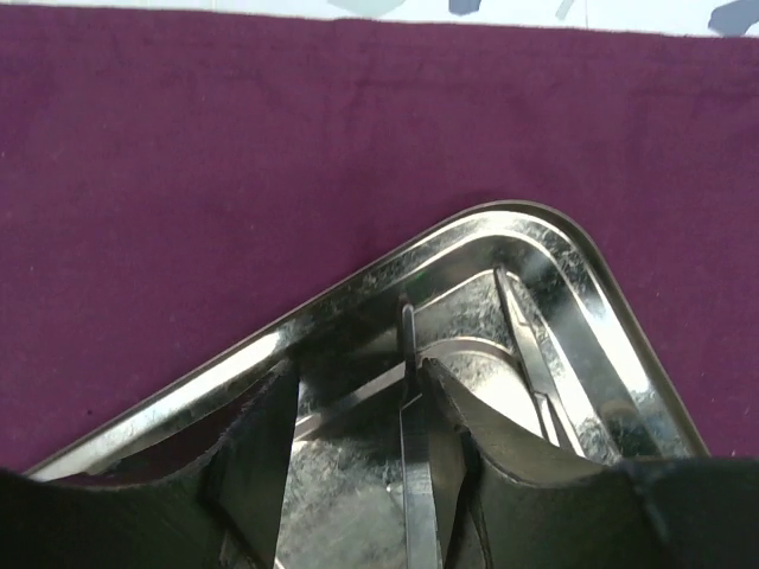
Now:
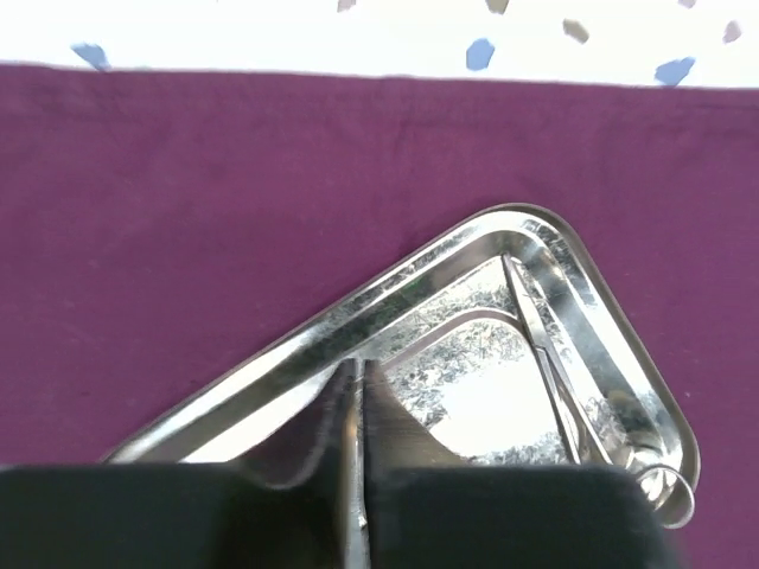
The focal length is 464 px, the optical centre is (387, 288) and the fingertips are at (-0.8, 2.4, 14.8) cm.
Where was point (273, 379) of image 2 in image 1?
[192, 415]
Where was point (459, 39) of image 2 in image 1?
out of view
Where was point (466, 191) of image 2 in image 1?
[446, 179]
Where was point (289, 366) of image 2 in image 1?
[213, 402]
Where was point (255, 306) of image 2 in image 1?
[169, 319]
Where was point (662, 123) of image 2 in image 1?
[718, 88]
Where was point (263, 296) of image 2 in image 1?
[180, 310]
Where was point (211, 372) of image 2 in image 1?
[114, 403]
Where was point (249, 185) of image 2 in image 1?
[159, 163]
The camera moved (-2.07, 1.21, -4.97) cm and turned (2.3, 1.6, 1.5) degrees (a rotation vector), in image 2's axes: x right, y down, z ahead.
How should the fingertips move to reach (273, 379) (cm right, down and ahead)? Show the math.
Same point in image 1: (192, 415)
Lens distortion: small
Without the rotation = (192, 415) rotated by (-2.3, -1.6, -1.5) degrees = (178, 442)
Disparity in x = 178 - 273 = -95 px
Pixels from centre = 178 - 387 = -209 px
Depth = (focal length · move right - pixels from centre · move ahead) / disparity = (464 · (-2.07) - (-209) · (-4.97)) / (-95) = (-960.48 - 1038.73) / (-95) = -1999.21 / (-95) = 21.0 cm
Right of the camera = (x - centre x) · depth / focal length = (273 - 387) · 21.0 / 464 = -5.2 cm
Down from the camera = (y - centre y) · depth / focal length = (379 - 288) · 21.0 / 464 = 4.1 cm
Offset = (right, down, depth) - fingertips = (-5.2, 4.1, 21.0) - (-0.8, 2.4, 14.8) = (-4.4, 1.7, 6.2) cm
Would the fingertips close on that exact spot? no
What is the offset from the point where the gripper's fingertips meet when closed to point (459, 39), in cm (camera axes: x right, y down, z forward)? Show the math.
Same point in image 1: out of view, so can't triangulate
Estimated depth ≈ 19.8 cm
Right of the camera = (x - centre x) · depth / focal length = (459 - 387) · 19.8 / 464 = 3.1 cm
Down from the camera = (y - centre y) · depth / focal length = (39 - 288) · 19.8 / 464 = -10.6 cm
Offset = (right, down, depth) - fingertips = (3.1, -10.6, 19.8) - (-0.8, 2.4, 14.8) = (3.9, -13.0, 5.0) cm
Would the fingertips close on that exact spot? no
